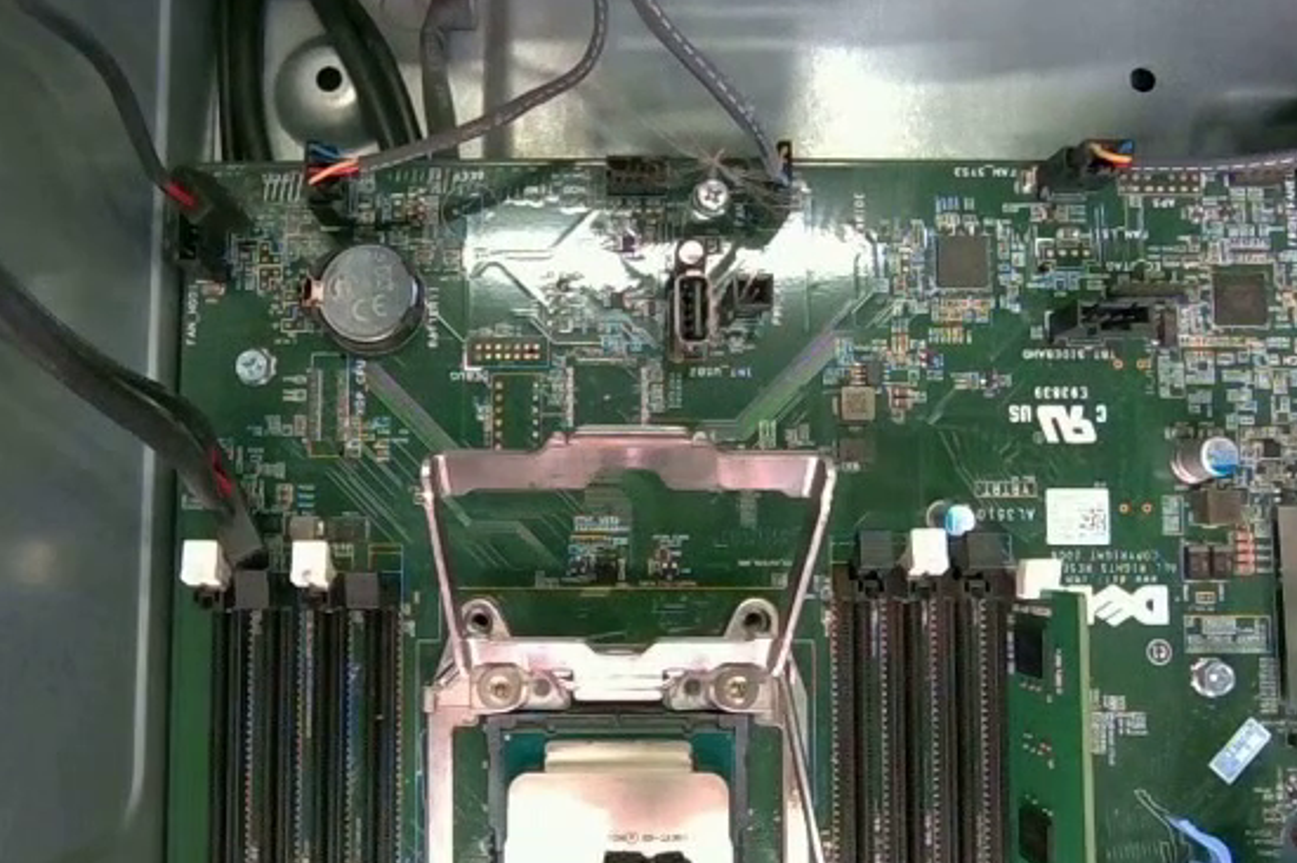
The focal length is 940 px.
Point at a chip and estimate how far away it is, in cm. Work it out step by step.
Position in the image: (1241, 305)
Opposite edges: (1241, 265), (1241, 326)
Size in pixels = 326 - 265 = 61 px
Real size ≈ 1.3 cm
Distance from the camera = focal length · real size / size in pixels = 940 · 1.3 / 61 = 20.0 cm
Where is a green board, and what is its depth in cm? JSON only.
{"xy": [902, 357], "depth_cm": 19.2}
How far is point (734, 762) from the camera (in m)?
0.182
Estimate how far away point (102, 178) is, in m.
0.168
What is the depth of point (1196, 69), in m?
0.210
